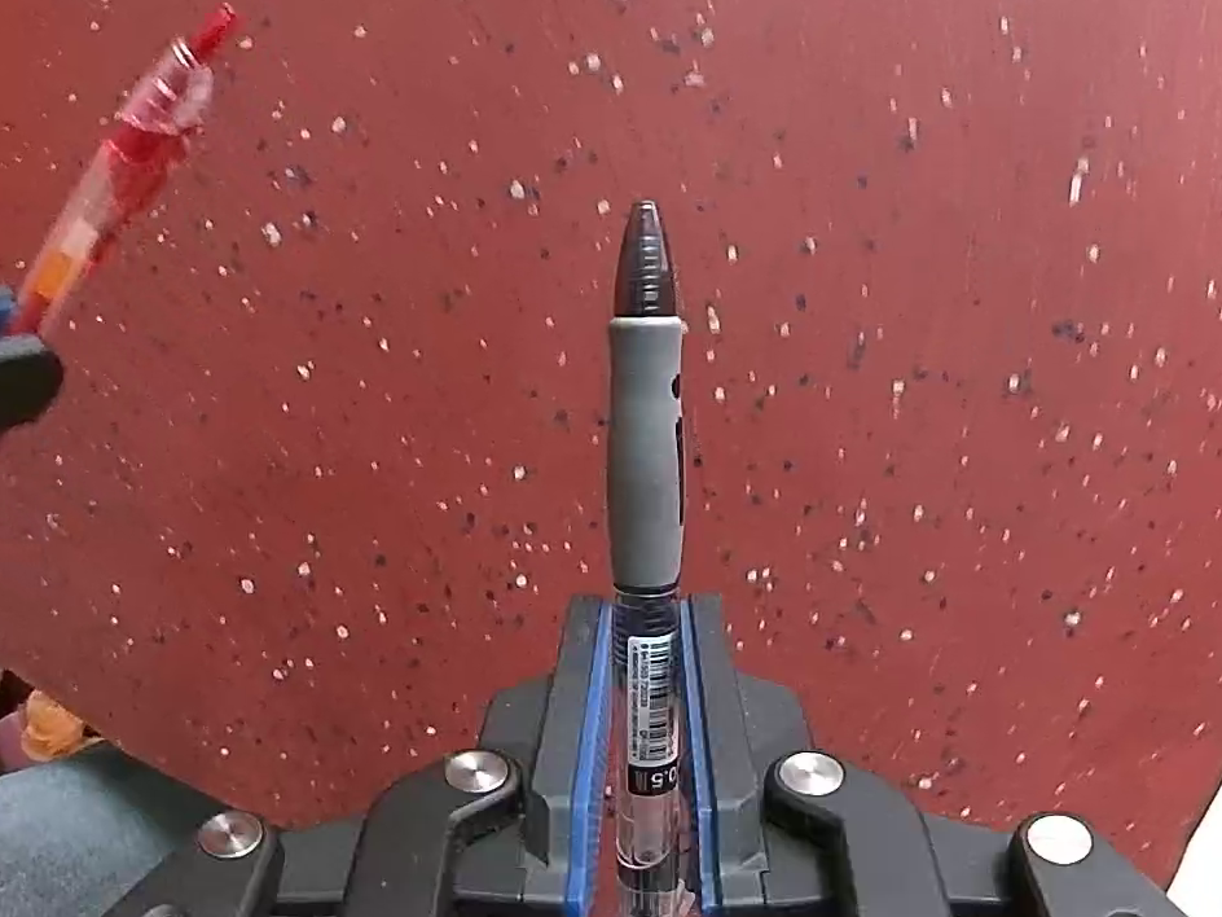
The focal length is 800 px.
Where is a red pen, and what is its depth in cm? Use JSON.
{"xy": [161, 113], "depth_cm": 11.9}
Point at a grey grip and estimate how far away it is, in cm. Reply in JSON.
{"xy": [642, 482], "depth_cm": 10.6}
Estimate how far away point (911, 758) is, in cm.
18.6
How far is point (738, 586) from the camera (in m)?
0.186
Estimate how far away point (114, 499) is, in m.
0.195
